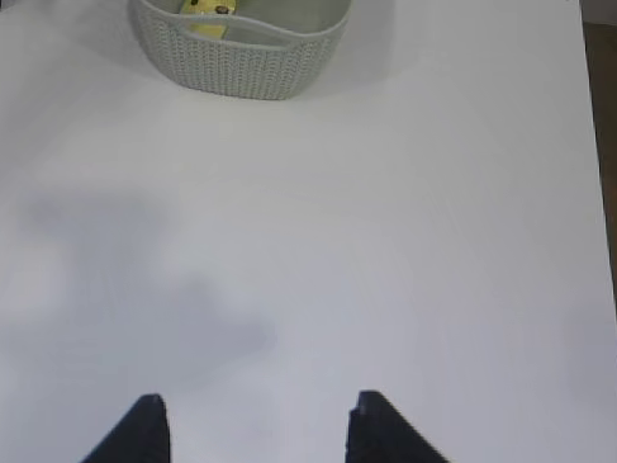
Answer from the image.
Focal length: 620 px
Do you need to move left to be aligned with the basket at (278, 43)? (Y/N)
N.

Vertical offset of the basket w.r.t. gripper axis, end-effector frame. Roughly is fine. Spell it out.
Up: forty-five millimetres.

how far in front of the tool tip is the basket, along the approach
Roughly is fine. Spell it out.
Three hundred forty-two millimetres.

